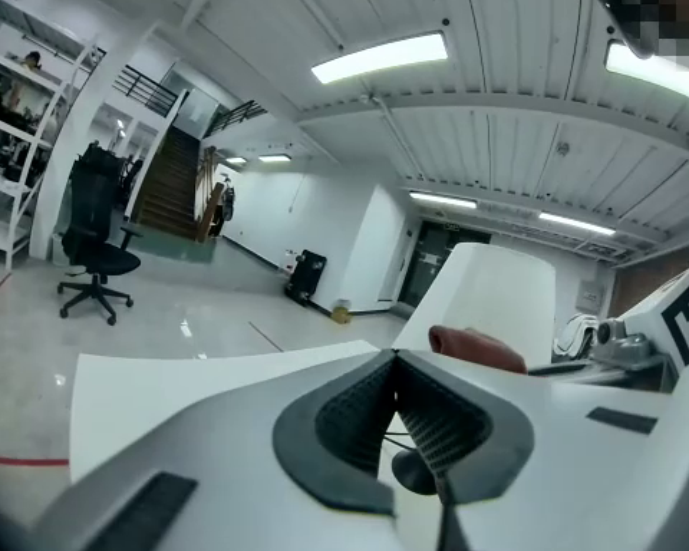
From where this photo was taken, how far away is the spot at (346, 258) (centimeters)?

Somewhere near 352 centimetres.

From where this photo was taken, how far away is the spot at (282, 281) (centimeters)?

Somewhere near 394 centimetres.

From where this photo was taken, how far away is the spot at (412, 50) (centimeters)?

Somewhere near 92 centimetres.

